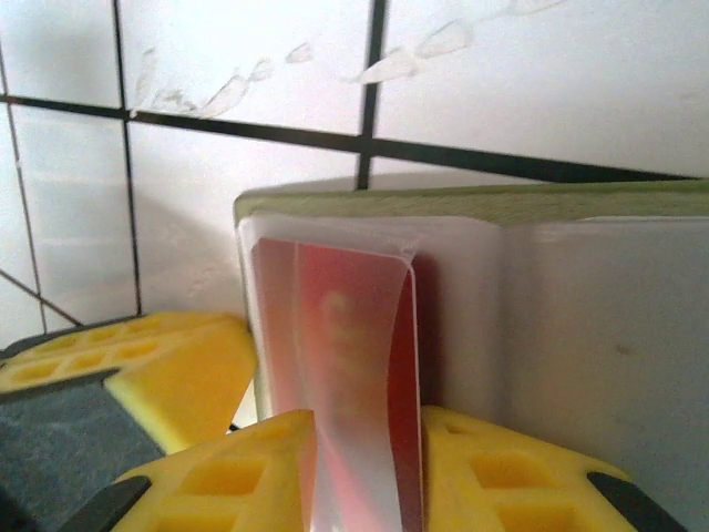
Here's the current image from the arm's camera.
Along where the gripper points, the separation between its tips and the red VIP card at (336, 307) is 0.7 inches.
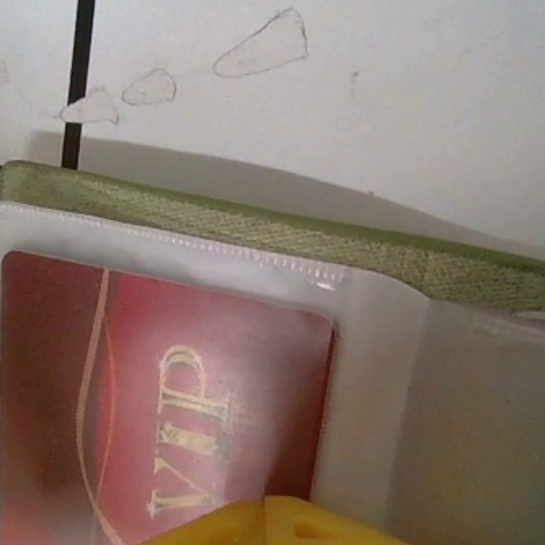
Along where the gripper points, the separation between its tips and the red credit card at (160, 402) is 0.5 inches.
